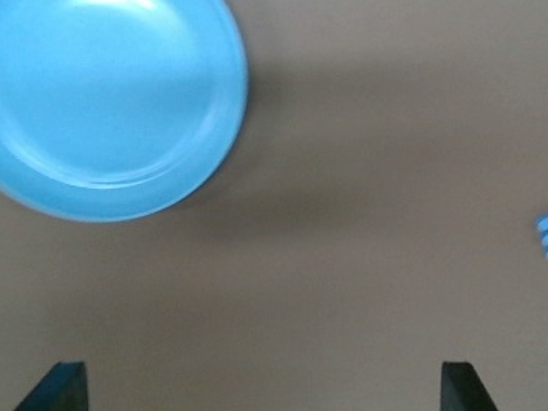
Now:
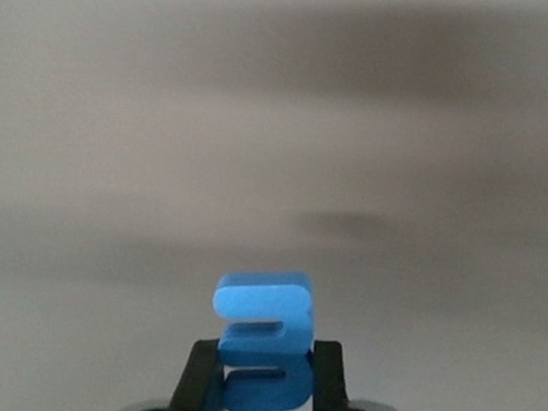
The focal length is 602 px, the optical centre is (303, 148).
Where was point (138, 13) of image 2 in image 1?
[391, 107]
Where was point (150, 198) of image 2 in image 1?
[392, 195]
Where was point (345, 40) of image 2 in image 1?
[483, 109]
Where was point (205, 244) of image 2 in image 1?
[418, 214]
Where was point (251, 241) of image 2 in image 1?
[441, 209]
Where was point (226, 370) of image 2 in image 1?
on the gripper
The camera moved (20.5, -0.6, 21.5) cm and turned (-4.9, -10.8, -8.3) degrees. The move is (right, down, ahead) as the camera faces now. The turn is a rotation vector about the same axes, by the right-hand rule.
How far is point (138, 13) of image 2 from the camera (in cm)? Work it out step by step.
In image 1: (391, 107)
Lens distortion: small
Corrected for the turn = (391, 107) rotated by (4.9, 10.8, 8.3) degrees = (522, 74)
Parallax in x = 522 - 138 = 384 px
Pixels from centre = 522 - 303 = 219 px
Depth = (focal length * move right - pixels from centre * move ahead) / parallax = (602 * 20.5 - 219 * 21.5) / 384 = (12341 - 4708.5) / 384 = 7632.5 / 384 = 19.9 cm
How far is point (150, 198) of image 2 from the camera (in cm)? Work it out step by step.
In image 1: (392, 195)
Lens distortion: small
Corrected for the turn = (392, 195) rotated by (4.9, 10.8, 8.3) degrees = (507, 166)
Parallax in x = 507 - 150 = 357 px
Pixels from centre = 507 - 303 = 204 px
Depth = (focal length * move right - pixels from centre * move ahead) / parallax = (602 * 20.5 - 204 * 21.5) / 357 = (12341 - 4386) / 357 = 7955 / 357 = 22.3 cm
